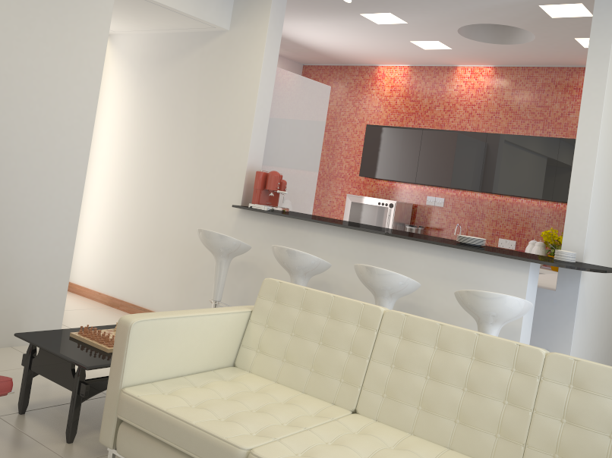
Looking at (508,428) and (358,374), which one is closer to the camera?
(508,428)

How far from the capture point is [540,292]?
483 centimetres

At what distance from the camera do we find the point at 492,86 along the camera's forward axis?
7.70 meters

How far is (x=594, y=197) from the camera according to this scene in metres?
4.68

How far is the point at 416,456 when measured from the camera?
9.11 ft

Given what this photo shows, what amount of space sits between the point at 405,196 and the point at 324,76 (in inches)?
84.7

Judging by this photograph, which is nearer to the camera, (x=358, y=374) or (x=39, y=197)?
(x=358, y=374)

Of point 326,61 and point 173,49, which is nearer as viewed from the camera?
point 173,49

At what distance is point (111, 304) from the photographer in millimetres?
6797

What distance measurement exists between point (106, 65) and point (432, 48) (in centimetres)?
356

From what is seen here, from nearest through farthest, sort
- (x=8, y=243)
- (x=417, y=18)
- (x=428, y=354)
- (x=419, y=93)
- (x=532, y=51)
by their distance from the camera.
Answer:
1. (x=428, y=354)
2. (x=8, y=243)
3. (x=417, y=18)
4. (x=532, y=51)
5. (x=419, y=93)

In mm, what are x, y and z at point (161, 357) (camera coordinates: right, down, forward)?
(-681, 602, 3263)

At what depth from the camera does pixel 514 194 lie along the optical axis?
7.15 meters

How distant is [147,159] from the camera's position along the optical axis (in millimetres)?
6602

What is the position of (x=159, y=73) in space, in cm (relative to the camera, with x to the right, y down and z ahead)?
(-145, -154, 657)

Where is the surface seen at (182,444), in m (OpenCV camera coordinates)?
(-0.49, 0.86, 2.82)

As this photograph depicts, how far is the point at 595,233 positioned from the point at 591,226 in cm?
15

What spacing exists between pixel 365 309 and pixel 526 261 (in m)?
1.38

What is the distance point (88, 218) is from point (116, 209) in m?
0.47

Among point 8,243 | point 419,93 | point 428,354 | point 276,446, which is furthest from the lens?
point 419,93

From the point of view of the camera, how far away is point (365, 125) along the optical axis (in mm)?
8766

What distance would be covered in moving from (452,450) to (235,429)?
0.91 meters

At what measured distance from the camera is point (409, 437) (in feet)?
9.73
